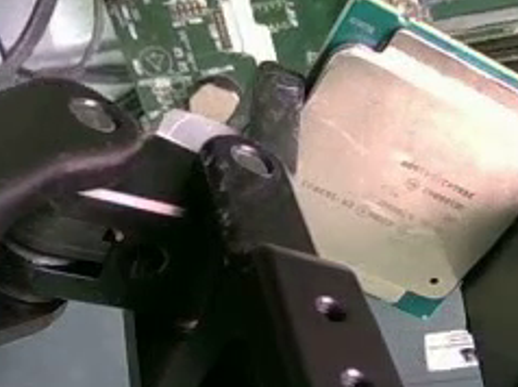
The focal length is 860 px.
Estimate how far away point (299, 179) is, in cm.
14.8
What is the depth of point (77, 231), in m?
0.103
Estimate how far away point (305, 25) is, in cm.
32.0
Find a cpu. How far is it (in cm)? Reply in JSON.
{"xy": [423, 172], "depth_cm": 14.8}
